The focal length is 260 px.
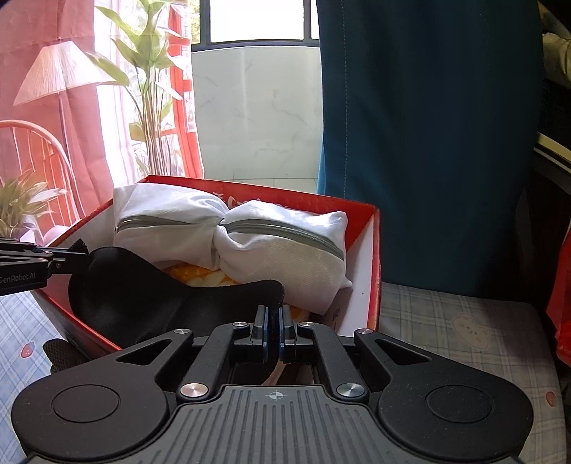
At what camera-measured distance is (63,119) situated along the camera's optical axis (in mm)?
394

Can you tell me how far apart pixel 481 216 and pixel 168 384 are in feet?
1.116

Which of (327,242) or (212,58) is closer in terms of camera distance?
(327,242)

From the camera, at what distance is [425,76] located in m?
0.199

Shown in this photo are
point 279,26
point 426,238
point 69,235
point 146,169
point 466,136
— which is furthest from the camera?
point 279,26

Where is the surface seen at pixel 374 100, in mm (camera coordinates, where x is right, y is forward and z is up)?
(113, 246, 165)

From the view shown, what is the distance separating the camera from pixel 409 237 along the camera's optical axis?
315 mm

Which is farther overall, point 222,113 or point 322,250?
point 222,113

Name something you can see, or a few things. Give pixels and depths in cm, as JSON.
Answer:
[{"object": "red box", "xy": [375, 271], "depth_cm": 18.4}]

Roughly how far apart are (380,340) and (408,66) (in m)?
0.275

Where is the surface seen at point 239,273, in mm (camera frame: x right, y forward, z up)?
(-29, 234, -21)

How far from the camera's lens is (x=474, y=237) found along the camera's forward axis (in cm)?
26.4

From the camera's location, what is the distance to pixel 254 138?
5.900 ft

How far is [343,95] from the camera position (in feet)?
0.856

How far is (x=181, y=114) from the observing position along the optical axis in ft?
2.511

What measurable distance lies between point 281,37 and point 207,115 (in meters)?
0.790

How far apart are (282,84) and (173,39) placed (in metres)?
1.139

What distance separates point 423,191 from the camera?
271 millimetres
